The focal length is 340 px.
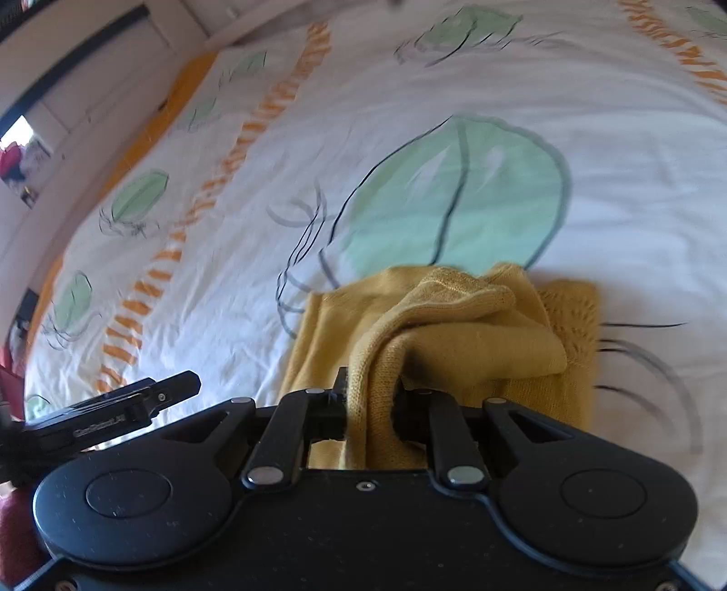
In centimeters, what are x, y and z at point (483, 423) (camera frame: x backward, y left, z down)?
(-8.5, -3.2, 3.4)

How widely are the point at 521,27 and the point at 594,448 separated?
0.71m

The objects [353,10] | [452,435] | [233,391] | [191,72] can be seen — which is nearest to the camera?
[452,435]

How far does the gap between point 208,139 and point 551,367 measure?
0.76m

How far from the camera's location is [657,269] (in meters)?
0.18

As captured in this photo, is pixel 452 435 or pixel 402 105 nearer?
pixel 452 435

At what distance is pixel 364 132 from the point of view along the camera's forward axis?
444 millimetres

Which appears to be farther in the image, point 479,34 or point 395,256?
point 479,34

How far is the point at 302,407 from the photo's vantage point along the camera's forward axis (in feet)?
0.29

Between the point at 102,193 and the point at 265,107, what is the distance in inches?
20.76

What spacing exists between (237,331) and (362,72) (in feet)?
1.81

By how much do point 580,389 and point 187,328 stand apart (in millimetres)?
411

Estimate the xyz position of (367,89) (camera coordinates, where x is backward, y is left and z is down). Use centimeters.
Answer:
(-52.0, 0.0, -37.0)

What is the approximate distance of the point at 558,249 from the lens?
0.23 metres

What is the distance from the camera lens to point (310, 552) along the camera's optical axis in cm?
4.0

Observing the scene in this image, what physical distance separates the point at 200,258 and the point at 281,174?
0.17 metres

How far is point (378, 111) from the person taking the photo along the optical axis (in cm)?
46.3

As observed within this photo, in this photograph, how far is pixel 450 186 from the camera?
1.052 ft

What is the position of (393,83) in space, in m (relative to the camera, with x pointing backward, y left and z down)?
(-0.495, -0.044, -0.366)

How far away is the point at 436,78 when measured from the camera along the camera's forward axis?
0.45m

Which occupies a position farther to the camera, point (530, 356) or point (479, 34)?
point (479, 34)

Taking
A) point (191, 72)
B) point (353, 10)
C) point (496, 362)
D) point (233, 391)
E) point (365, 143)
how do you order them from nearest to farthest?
point (496, 362)
point (233, 391)
point (365, 143)
point (353, 10)
point (191, 72)

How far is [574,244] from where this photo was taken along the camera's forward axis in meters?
0.23
